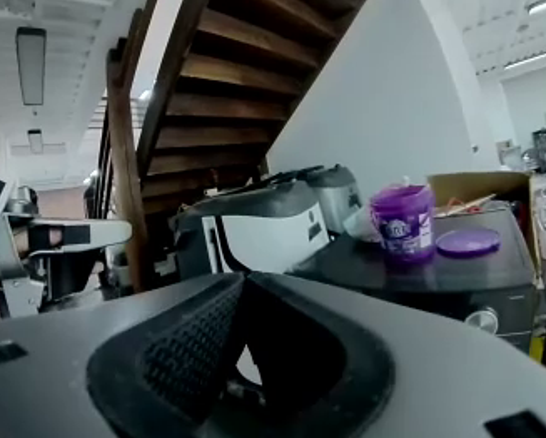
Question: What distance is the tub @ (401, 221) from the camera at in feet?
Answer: Roughly 2.0 feet

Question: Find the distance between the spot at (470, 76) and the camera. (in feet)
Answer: Roughly 5.5 feet

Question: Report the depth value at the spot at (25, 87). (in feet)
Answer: Roughly 4.4 feet

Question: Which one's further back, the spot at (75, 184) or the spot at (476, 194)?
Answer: The spot at (75, 184)

